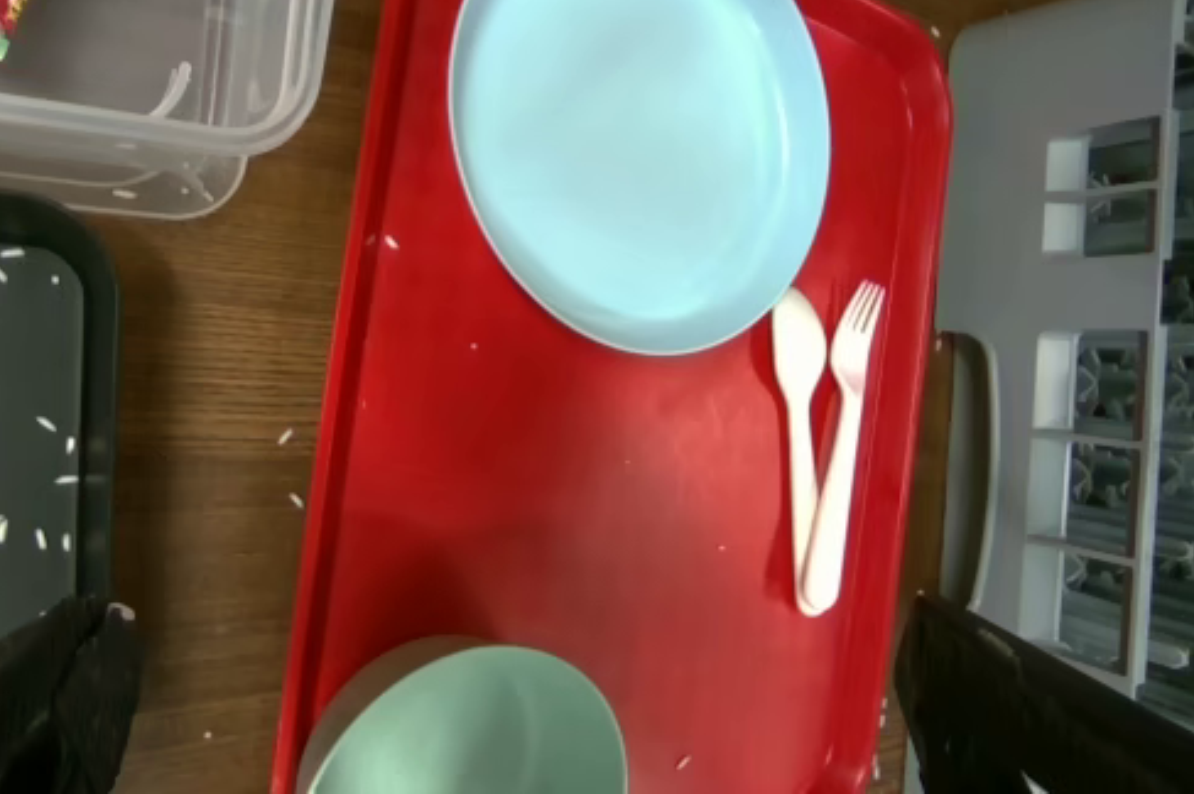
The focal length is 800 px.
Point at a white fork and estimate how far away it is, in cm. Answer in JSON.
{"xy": [856, 327], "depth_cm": 38.8}
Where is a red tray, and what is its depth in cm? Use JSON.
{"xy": [552, 515], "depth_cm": 32.1}
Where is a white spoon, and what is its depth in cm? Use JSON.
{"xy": [798, 327], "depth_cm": 36.9}
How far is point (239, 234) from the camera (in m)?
0.265
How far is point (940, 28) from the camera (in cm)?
42.3
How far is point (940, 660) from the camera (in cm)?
8.6
